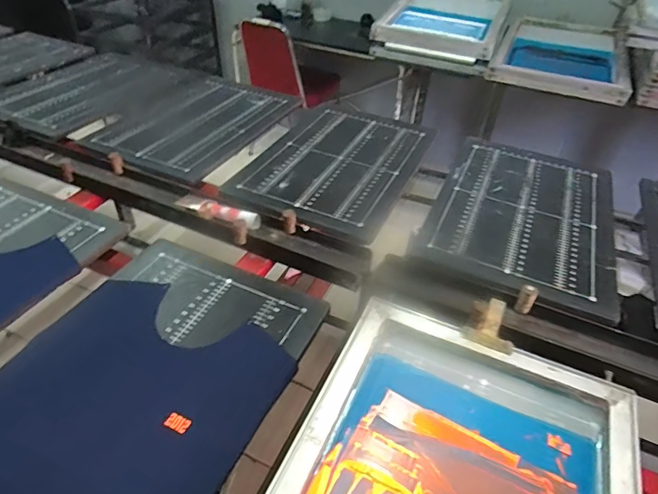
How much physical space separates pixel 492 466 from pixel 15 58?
6.064ft

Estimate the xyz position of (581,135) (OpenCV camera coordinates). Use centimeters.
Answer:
(131.0, -57.6, 227.2)

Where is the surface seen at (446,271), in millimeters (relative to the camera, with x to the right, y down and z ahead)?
(228, 48, 851)

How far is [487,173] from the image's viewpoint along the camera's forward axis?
3.671ft

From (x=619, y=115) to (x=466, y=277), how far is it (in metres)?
1.88

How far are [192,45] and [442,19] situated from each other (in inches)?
61.85

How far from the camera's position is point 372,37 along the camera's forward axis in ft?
5.36

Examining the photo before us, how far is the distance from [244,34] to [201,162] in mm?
1310

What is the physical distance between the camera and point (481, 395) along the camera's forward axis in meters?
0.66

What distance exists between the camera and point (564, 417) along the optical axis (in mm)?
638

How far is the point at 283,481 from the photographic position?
53.7cm

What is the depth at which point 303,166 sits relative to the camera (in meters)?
1.12

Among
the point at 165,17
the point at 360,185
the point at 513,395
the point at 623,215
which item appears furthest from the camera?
the point at 165,17

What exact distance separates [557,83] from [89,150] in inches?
57.84

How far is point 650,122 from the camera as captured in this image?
6.655 feet

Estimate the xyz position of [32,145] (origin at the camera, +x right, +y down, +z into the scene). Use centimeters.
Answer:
(-73.3, -25.1, 108.0)

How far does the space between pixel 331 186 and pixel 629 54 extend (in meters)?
1.32

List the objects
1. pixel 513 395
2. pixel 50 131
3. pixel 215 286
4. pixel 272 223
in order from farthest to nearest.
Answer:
1. pixel 50 131
2. pixel 272 223
3. pixel 215 286
4. pixel 513 395

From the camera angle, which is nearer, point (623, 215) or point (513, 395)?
point (513, 395)

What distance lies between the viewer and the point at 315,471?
1.863 ft

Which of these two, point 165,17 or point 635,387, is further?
point 165,17

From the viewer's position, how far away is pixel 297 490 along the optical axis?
536 millimetres

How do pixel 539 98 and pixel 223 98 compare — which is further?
pixel 539 98
